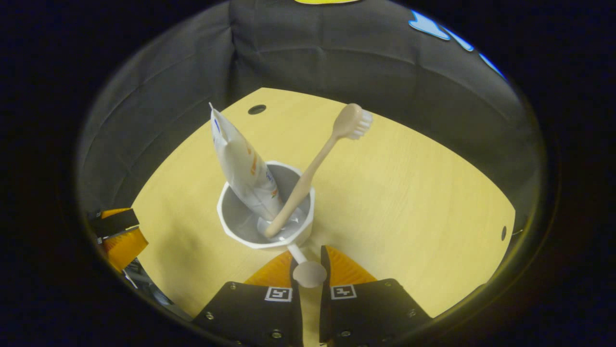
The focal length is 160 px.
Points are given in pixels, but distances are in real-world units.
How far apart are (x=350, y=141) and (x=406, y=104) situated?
246mm

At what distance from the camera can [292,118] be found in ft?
1.04

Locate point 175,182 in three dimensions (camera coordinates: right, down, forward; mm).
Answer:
(-297, -15, 276)

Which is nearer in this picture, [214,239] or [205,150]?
[214,239]

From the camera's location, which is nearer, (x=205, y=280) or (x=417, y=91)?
(x=205, y=280)

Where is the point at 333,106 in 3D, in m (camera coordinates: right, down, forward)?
(0.071, -0.219, 0.325)

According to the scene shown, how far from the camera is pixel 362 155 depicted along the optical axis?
0.24 meters

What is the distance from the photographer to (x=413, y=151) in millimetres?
232

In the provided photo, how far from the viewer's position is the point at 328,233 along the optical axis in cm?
18.9

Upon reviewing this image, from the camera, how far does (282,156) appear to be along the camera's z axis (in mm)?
261

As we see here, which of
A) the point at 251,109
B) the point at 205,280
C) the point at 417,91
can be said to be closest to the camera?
the point at 205,280

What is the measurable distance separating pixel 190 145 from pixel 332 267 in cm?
44.5

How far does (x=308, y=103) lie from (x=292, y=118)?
0.272ft

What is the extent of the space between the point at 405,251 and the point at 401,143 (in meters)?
0.21

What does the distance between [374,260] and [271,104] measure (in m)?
0.45

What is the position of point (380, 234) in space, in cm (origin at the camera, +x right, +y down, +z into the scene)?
(9.7, 6.6, 17.6)

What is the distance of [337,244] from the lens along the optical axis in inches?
7.10

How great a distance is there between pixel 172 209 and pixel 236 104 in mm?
394

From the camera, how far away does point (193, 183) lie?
263 millimetres

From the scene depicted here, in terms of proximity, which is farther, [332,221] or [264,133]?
[264,133]

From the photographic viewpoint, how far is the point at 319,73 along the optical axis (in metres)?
0.37

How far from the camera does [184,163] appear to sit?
303mm

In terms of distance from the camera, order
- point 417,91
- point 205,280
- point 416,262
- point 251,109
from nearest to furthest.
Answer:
1. point 416,262
2. point 205,280
3. point 417,91
4. point 251,109
